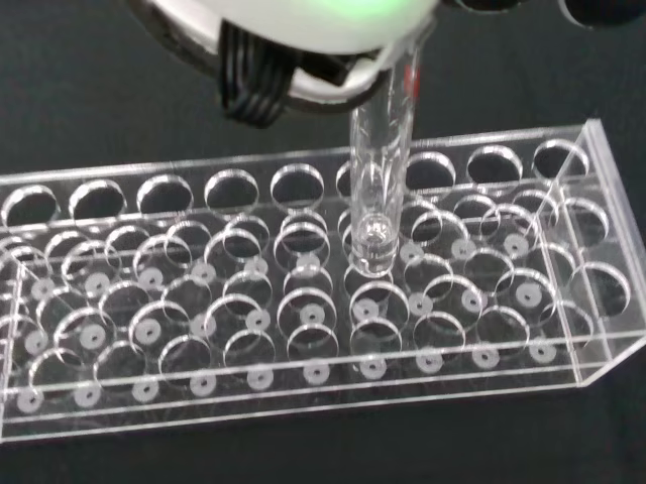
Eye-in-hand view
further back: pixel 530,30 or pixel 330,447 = pixel 530,30
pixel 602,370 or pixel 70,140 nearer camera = pixel 602,370
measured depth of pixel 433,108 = 327 millimetres
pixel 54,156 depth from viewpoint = 318 millimetres
